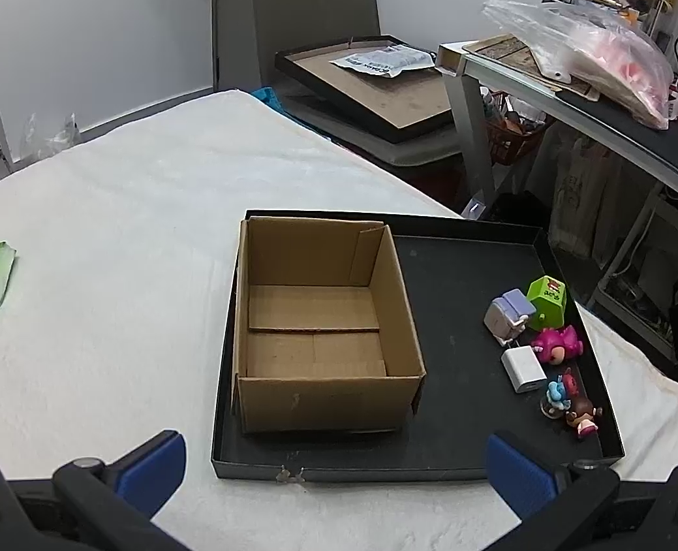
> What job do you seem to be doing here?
I seem to be moving the small objects between the tray and the cardboard box.
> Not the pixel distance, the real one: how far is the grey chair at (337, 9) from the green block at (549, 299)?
The Euclidean distance from the grey chair at (337, 9) to the green block at (549, 299) measures 36.7 in.
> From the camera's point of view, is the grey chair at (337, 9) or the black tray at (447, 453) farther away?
Comparing how far the black tray at (447, 453) and the grey chair at (337, 9) are from the camera, the farther is the grey chair.
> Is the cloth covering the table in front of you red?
No, the cloth covering the table is white.
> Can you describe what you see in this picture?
An open, empty cardboard box sits in a black tray beside a group of small colourful objects on a white-covered table, with a chair and a cluttered desk behind.
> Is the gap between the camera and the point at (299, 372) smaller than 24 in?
yes
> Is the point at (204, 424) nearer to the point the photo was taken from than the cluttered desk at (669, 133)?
yes
